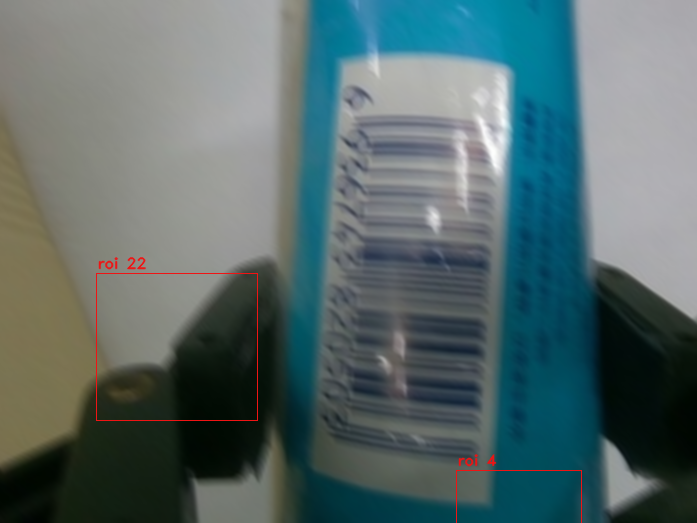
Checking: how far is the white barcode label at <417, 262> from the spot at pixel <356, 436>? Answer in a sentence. The 3D distance between the white barcode label at <417, 262> and the spot at pixel <356, 436> comes to 2.6 centimeters.
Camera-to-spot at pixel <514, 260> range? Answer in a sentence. From the lens, the spot at pixel <514, 260> is about 6.7 centimeters away.
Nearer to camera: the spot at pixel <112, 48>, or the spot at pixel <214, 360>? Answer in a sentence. Comparing the spot at pixel <112, 48> and the spot at pixel <214, 360>, the smaller distance from the camera belongs to the spot at pixel <214, 360>.
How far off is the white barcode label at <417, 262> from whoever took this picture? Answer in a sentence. From where the picture was taken, the white barcode label at <417, 262> is about 6.7 centimeters away.
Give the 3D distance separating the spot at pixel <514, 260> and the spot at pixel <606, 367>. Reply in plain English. Straight-line distance, the spot at pixel <514, 260> to the spot at pixel <606, 367>: 2.8 centimeters.
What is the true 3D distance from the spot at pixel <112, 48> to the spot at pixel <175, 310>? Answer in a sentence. A straight line from the spot at pixel <112, 48> to the spot at pixel <175, 310> would be 14.5 centimeters long.
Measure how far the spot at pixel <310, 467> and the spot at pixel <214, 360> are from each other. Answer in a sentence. The distance separating the spot at pixel <310, 467> and the spot at pixel <214, 360> is roughly 2.1 centimeters.
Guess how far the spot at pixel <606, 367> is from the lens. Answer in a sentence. The range from the camera to the spot at pixel <606, 367> is 7.7 centimeters.
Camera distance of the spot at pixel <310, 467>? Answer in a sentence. Seen from the camera, the spot at pixel <310, 467> lies at a depth of 7.0 centimeters.
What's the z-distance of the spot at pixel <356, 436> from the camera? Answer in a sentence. The camera is separated from the spot at pixel <356, 436> by 6.7 centimeters.
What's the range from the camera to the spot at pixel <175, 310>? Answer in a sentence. The spot at pixel <175, 310> is at a depth of 25.7 centimeters.
